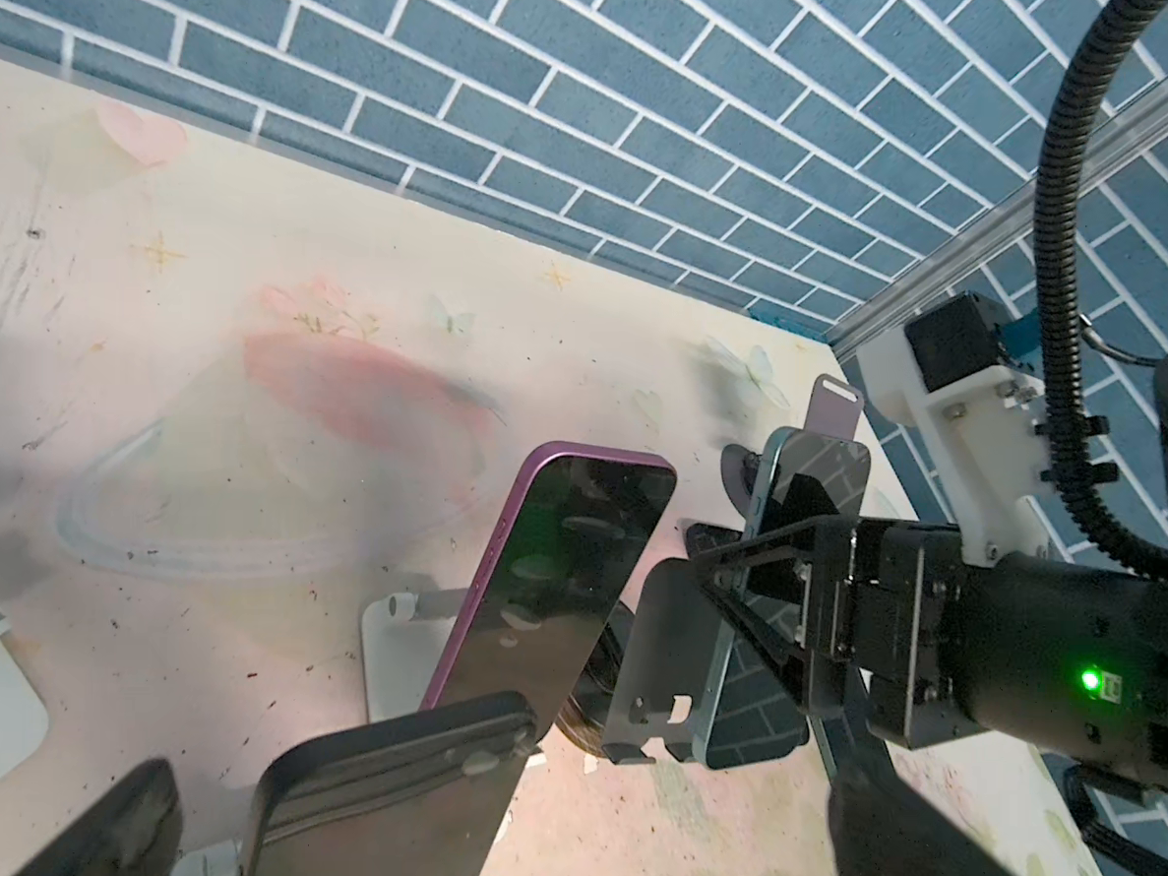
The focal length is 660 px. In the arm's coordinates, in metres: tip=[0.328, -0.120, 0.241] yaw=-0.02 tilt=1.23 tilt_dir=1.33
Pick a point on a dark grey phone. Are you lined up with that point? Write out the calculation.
Dark grey phone: at (378, 810)
Going straight down, the gripper lands at: (325, 836)
Offset right in the picture: about 0.012 m
Offset up in the picture: about 0.006 m
Picture right, in the arm's axes = (cos(yaw), sin(yaw)) = (cos(-0.02), sin(-0.02)) = (1.000, -0.020)
Picture up, in the arm's axes = (-sin(yaw), cos(yaw)) = (0.020, 1.000)
Move = offset right * picture right + offset up * picture up = 0.012 * (1.000, -0.020) + 0.006 * (0.020, 1.000) = (0.012, 0.006) m
Target = tip + move = (0.328, -0.120) + (0.012, 0.006) = (0.340, -0.114) m
Length of the move = sqrt(0.012^2 + 0.006^2) = 0.013 m
Lined up (within 0.02 m)? 0.013 < 0.02, so yes
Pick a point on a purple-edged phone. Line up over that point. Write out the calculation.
Purple-edged phone: at (581, 515)
Going straight down, the gripper lands at: (325, 836)
Offset right in the picture: about 0.080 m
Offset up in the picture: about 0.100 m
Picture right, in the arm's axes = (cos(yaw), sin(yaw)) = (cos(-0.02), sin(-0.02)) = (1.000, -0.020)
Picture up, in the arm's axes = (-sin(yaw), cos(yaw)) = (0.020, 1.000)
Move = offset right * picture right + offset up * picture up = 0.080 * (1.000, -0.020) + 0.100 * (0.020, 1.000) = (0.082, 0.098) m
Target = tip + move = (0.328, -0.120) + (0.082, 0.098) = (0.410, -0.022) m
Length of the move = sqrt(0.082^2 + 0.098^2) = 0.128 m
Lined up before moving (within 0.02 m)? 0.128 >= 0.02, so no
